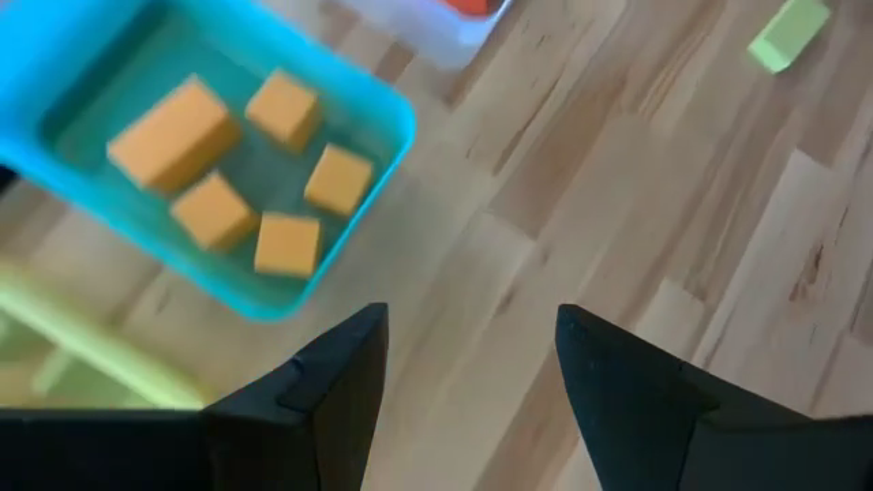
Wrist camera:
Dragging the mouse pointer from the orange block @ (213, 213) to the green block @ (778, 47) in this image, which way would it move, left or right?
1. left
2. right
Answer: 2
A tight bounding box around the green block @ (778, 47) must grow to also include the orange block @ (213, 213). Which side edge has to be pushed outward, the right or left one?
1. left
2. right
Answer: 1
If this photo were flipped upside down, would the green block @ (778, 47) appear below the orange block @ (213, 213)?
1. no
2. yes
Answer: 2
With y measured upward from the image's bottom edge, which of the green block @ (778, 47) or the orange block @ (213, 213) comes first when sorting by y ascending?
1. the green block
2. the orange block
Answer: 2
